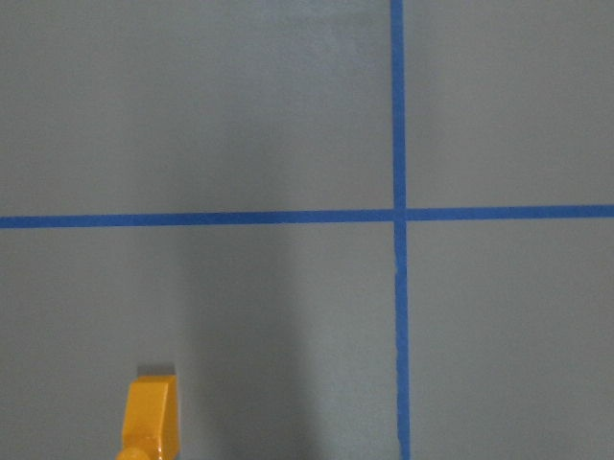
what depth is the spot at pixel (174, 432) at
~35.8 centimeters
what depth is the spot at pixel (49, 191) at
~37.1 centimeters
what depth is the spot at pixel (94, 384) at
~37.2 centimeters
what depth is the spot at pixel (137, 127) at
~36.6 centimeters
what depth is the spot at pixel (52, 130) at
~37.0 centimeters
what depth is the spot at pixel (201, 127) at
~36.3 centimeters
